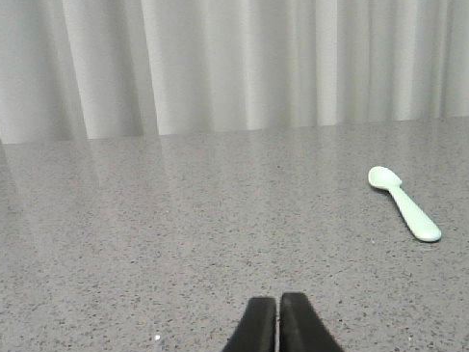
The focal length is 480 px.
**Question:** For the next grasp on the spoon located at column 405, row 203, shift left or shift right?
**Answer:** Right

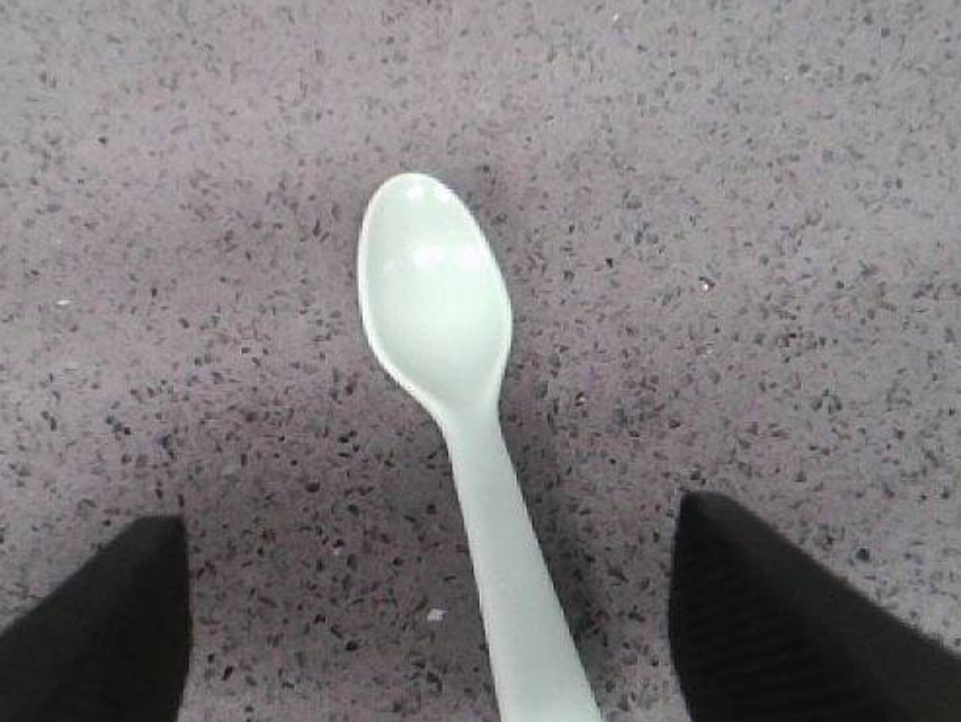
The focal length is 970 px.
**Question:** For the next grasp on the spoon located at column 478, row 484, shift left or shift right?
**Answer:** Right

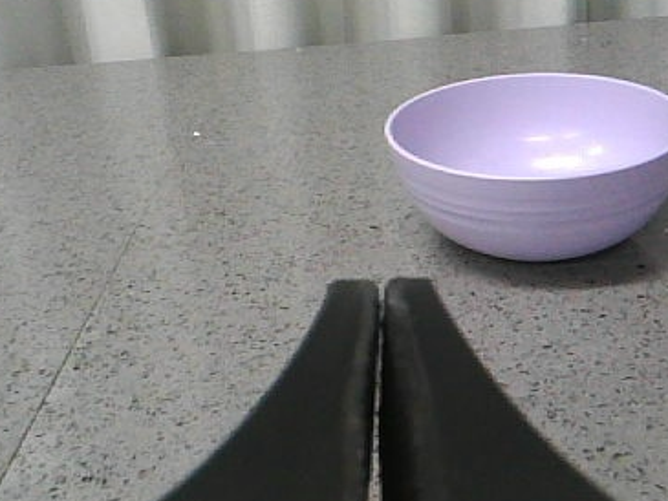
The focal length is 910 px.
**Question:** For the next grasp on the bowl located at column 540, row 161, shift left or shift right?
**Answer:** Right

